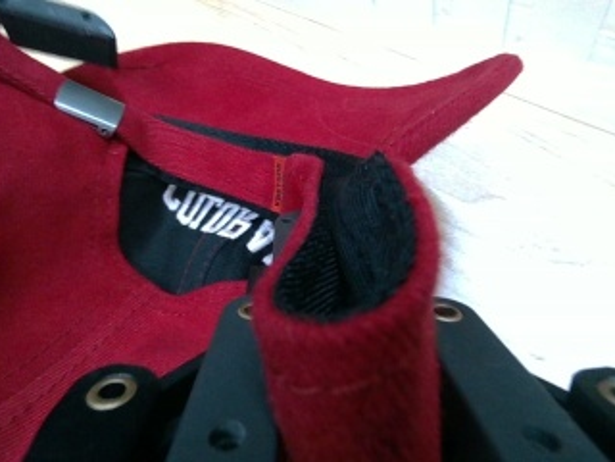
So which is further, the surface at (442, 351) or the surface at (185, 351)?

The surface at (185, 351) is the more distant one.

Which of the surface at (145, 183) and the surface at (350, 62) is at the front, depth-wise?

The surface at (145, 183) is closer to the camera.

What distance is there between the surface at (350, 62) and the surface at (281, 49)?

About 5.1 centimeters.

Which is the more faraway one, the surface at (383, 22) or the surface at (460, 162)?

The more distant is the surface at (383, 22).

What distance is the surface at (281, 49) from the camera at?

28.4 centimeters.

